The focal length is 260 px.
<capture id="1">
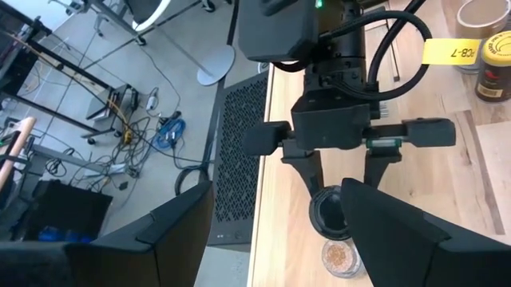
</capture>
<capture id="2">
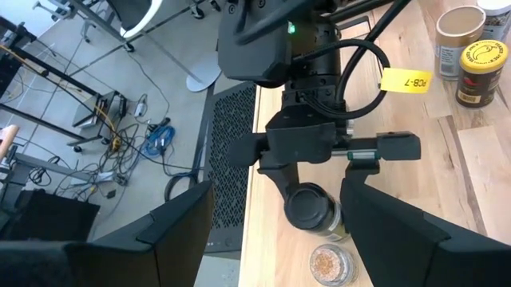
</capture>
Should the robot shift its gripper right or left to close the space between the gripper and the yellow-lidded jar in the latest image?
right
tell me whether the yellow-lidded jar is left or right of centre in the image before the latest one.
right
